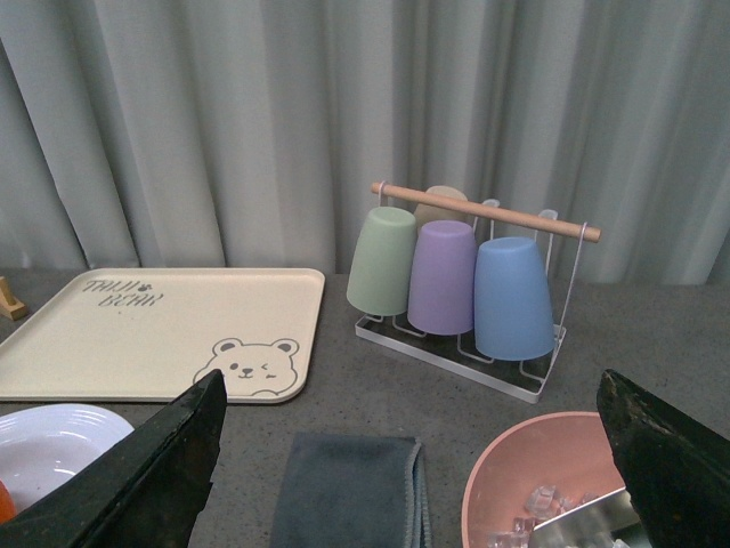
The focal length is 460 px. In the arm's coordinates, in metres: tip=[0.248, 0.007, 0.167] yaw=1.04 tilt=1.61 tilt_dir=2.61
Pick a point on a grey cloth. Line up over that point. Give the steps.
Grey cloth: pixel (354, 490)
Where the gripper would land: below the image
Error right in the image ≈ -0.026 m
Error up in the image ≈ 0.174 m
Image right, in the arm's axes = (cos(yaw), sin(yaw)) = (cos(1.04), sin(1.04)) = (0.506, 0.862)
Image up, in the arm's axes = (-sin(yaw), cos(yaw)) = (-0.862, 0.506)
Move = error right × image right + error up × image up = -0.026 × (0.506, 0.862) + 0.174 × (-0.862, 0.506) = (-0.163, 0.066) m
Target = tip + move = (0.248, 0.007) + (-0.163, 0.066) = (0.085, 0.073) m
Length of the move = √((-0.163)² + 0.066²) = 0.176 m
Lined up before moving (within 0.02 m)? 0.176 ≥ 0.02, so no
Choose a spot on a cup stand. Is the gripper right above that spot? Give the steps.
Cup stand: pixel (522, 381)
Where the gripper would land: below the image
Error right in the image ≈ 0.154 m
Error up in the image ≈ 0.305 m
Image right, in the arm's axes = (cos(yaw), sin(yaw)) = (cos(1.04), sin(1.04)) = (0.506, 0.862)
Image up, in the arm's axes = (-sin(yaw), cos(yaw)) = (-0.862, 0.506)
Move = error right × image right + error up × image up = 0.154 × (0.506, 0.862) + 0.305 × (-0.862, 0.506) = (-0.185, 0.287) m
Target = tip + move = (0.248, 0.007) + (-0.185, 0.287) = (0.063, 0.294) m
Length of the move = √((-0.185)² + 0.287²) = 0.341 m
Lined up (within 0.02 m)? 0.341 ≥ 0.02, so no
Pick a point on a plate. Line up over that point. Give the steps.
Plate: pixel (49, 442)
Where the gripper would land: below the image
Error right in the image ≈ -0.305 m
Error up in the image ≈ 0.216 m
Image right, in the arm's axes = (cos(yaw), sin(yaw)) = (cos(1.04), sin(1.04)) = (0.506, 0.862)
Image up, in the arm's axes = (-sin(yaw), cos(yaw)) = (-0.862, 0.506)
Move = error right × image right + error up × image up = -0.305 × (0.506, 0.862) + 0.216 × (-0.862, 0.506) = (-0.341, -0.154) m
Target = tip + move = (0.248, 0.007) + (-0.341, -0.154) = (-0.093, -0.147) m
Length of the move = √((-0.341)² + (-0.154)²) = 0.374 m
Lined up before moving (within 0.02 m)? 0.374 ≥ 0.02, so no
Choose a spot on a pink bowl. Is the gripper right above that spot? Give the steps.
Pink bowl: pixel (543, 456)
Where the gripper would land: below the image
Error right in the image ≈ 0.118 m
Error up in the image ≈ 0.160 m
Image right, in the arm's axes = (cos(yaw), sin(yaw)) = (cos(1.04), sin(1.04)) = (0.506, 0.862)
Image up, in the arm's axes = (-sin(yaw), cos(yaw)) = (-0.862, 0.506)
Move = error right × image right + error up × image up = 0.118 × (0.506, 0.862) + 0.160 × (-0.862, 0.506) = (-0.078, 0.183) m
Target = tip + move = (0.248, 0.007) + (-0.078, 0.183) = (0.170, 0.190) m
Length of the move = √((-0.078)² + 0.183²) = 0.199 m
Lined up (within 0.02 m)? 0.199 ≥ 0.02, so no
